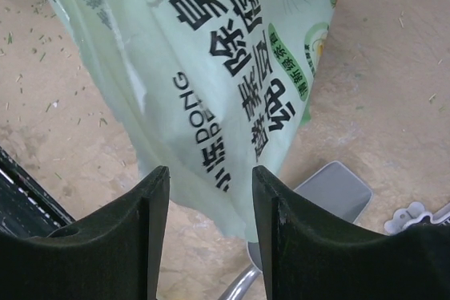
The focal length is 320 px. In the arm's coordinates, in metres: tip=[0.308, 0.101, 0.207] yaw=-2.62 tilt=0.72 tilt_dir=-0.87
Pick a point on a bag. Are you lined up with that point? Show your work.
Bag: pixel (199, 36)
Where the gripper would land if lowered vertically: (214, 163)
Gap right in the picture: about -0.007 m
Gap up in the picture: about 0.063 m
Picture right, in the arm's axes = (cos(yaw), sin(yaw)) = (cos(-2.62), sin(-2.62)) = (-0.867, -0.498)
Picture up, in the arm's axes = (-sin(yaw), cos(yaw)) = (0.498, -0.867)
Move = gap right * picture right + gap up * picture up = -0.007 * (-0.867, -0.498) + 0.063 * (0.498, -0.867) = (0.037, -0.051) m
Goal = tip + move = (0.308, 0.101) + (0.037, -0.051) = (0.345, 0.050) m
Distance to move = sqrt(0.037^2 + (-0.051)^2) = 0.063 m
Lined up (within 0.02 m)? 0.063 >= 0.02, so no
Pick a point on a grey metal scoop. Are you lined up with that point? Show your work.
Grey metal scoop: pixel (334, 188)
Where the gripper would land if lowered vertically: (214, 163)
Gap right in the picture: about 0.097 m
Gap up in the picture: about -0.067 m
Picture right, in the arm's axes = (cos(yaw), sin(yaw)) = (cos(-2.62), sin(-2.62)) = (-0.867, -0.498)
Picture up, in the arm's axes = (-sin(yaw), cos(yaw)) = (0.498, -0.867)
Move = gap right * picture right + gap up * picture up = 0.097 * (-0.867, -0.498) + (-0.067) * (0.498, -0.867) = (-0.117, 0.010) m
Goal = tip + move = (0.308, 0.101) + (-0.117, 0.010) = (0.191, 0.111) m
Distance to move = sqrt((-0.117)^2 + 0.010^2) = 0.117 m
Lined up (within 0.02 m)? 0.117 >= 0.02, so no
